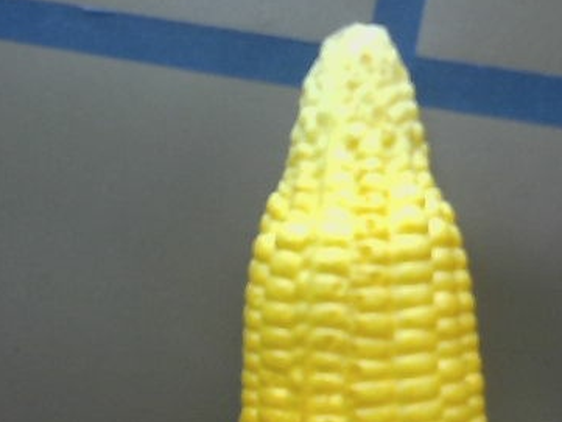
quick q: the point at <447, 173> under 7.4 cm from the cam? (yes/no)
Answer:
No.
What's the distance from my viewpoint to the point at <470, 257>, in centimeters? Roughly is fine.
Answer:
15 cm or so.
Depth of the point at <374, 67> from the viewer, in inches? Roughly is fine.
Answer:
The camera is 5 in from the point at <374, 67>.
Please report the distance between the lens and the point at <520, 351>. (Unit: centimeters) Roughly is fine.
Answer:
Close to 15 cm.
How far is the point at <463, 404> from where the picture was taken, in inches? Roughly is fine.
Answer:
The depth is 4 in.
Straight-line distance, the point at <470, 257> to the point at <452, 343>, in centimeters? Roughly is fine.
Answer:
Roughly 4 cm in a straight line.
